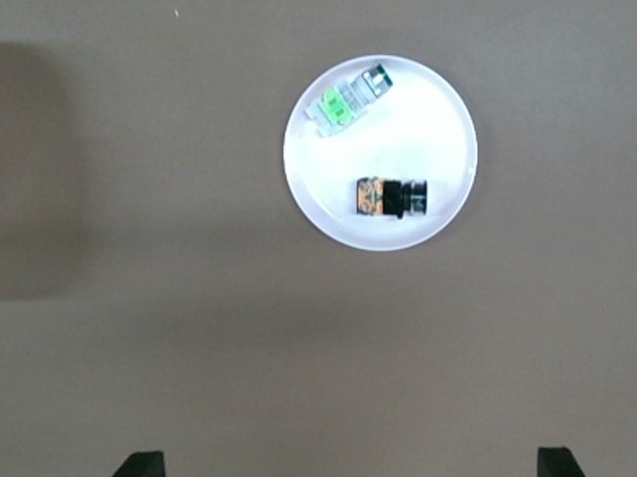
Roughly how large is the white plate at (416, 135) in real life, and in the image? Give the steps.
Real span ≈ 18.4 cm
Edges: (380, 56), (380, 249)
Span in pixels = 249 - 56 = 193 px
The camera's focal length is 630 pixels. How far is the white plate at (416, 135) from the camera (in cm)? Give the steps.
Depth = focal length * real span / span in pixels = 630 * 18.4 / 193 = 60.1 cm
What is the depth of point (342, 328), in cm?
64.7
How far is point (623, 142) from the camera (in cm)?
60.9
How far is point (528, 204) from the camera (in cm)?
62.1
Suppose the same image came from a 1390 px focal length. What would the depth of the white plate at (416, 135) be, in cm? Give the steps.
Depth = focal length * real span / span in pixels = 1390 * 18.4 / 193 = 132.5 cm
